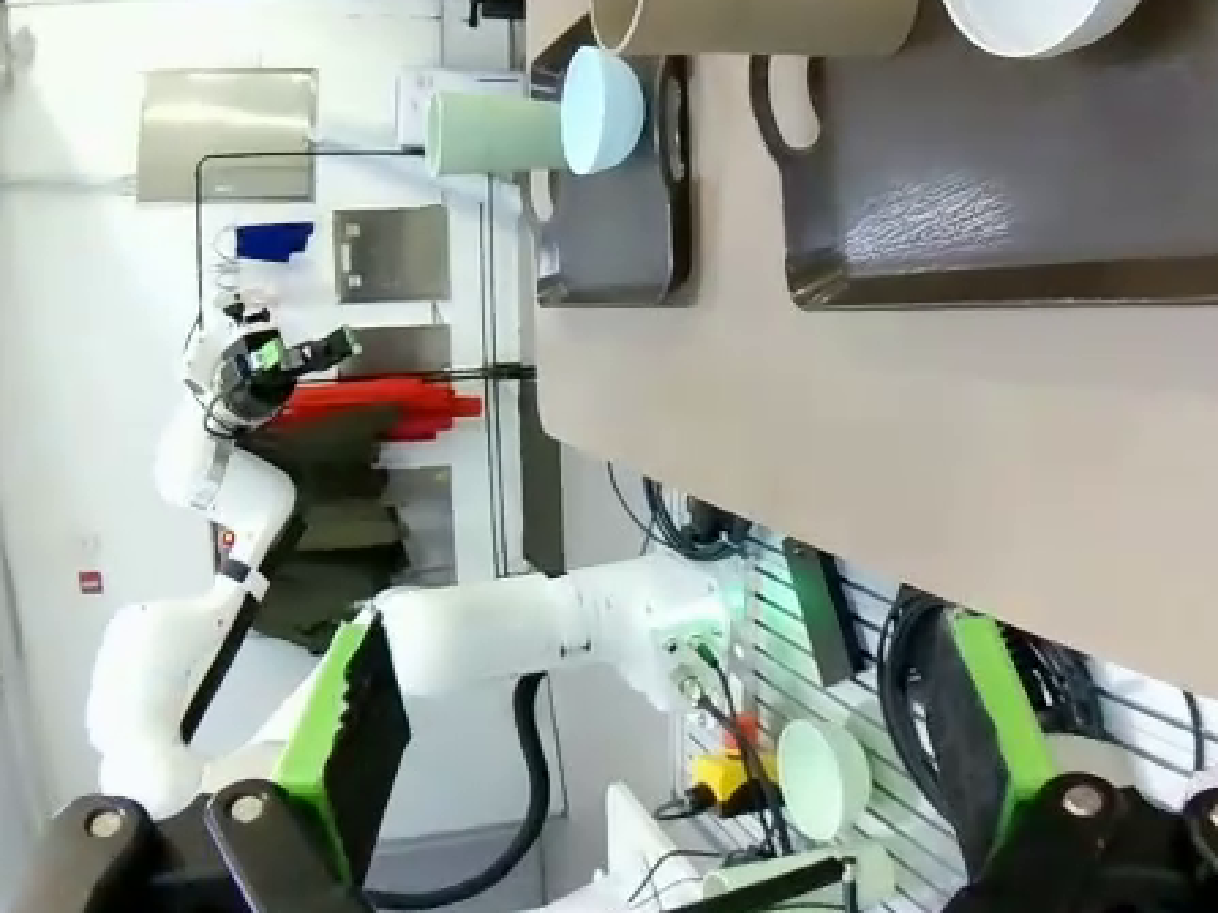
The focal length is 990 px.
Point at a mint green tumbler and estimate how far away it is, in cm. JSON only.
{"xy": [478, 132], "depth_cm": 92.2}
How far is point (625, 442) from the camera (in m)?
0.96
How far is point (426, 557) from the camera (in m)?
4.58
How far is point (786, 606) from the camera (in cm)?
96.9
